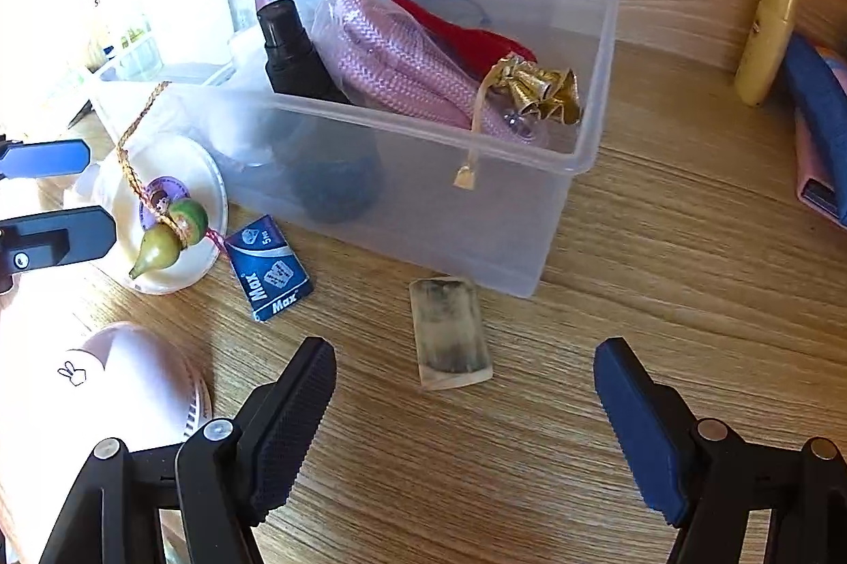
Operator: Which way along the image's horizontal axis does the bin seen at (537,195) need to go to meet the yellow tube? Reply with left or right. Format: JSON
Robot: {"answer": "right"}
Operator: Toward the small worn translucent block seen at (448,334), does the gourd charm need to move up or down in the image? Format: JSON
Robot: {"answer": "down"}
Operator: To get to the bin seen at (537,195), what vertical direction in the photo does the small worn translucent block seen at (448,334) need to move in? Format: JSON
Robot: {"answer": "up"}
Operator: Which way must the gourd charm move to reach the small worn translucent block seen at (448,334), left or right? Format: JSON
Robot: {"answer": "right"}
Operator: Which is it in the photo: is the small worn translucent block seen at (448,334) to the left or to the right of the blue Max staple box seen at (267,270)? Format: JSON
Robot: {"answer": "right"}
